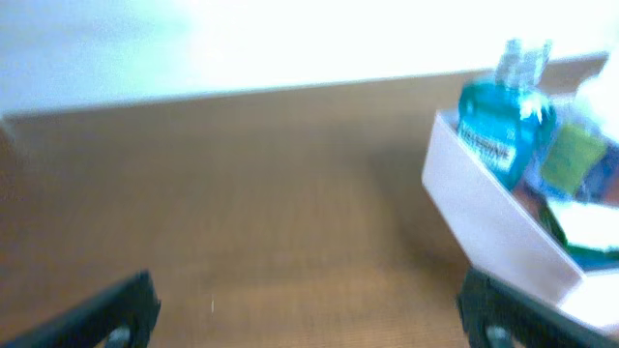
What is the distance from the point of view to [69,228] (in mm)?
354

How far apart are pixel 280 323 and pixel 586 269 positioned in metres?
0.258

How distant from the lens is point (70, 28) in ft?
1.681

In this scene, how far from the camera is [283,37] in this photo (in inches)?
21.81

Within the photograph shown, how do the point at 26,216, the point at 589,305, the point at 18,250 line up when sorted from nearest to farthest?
the point at 589,305 → the point at 18,250 → the point at 26,216

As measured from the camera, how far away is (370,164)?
1.339ft

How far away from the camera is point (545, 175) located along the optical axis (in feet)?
1.040

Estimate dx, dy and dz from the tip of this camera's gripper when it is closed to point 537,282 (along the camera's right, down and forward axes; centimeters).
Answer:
(15.5, 3.9, 11.5)

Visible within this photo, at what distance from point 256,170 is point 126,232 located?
0.165 metres

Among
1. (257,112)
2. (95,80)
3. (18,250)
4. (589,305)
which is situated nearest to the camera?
(589,305)

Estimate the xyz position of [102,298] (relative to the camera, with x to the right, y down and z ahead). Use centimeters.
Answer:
(-4.9, 2.9, 7.4)

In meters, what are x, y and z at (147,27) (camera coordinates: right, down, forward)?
(-0.273, -0.247, 0.523)

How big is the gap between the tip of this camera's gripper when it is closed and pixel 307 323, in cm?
18.5

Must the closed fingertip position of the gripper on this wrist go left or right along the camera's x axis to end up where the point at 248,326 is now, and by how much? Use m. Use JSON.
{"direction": "left", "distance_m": 0.050}

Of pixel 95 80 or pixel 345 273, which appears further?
pixel 95 80

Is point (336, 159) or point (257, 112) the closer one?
point (336, 159)

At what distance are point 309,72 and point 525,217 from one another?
0.472 meters

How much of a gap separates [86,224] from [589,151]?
1.691ft

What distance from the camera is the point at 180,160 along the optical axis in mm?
440

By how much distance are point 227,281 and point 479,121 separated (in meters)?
0.268

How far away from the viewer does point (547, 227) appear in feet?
0.957

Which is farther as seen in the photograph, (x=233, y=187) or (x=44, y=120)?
(x=44, y=120)

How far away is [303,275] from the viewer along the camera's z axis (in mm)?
291

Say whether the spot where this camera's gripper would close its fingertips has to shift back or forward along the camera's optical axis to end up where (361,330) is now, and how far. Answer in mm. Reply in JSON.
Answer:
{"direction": "forward", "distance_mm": 156}

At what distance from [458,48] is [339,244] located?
1.599ft

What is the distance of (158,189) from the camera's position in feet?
1.298

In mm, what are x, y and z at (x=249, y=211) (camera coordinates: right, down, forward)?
(-69, 42, 358)
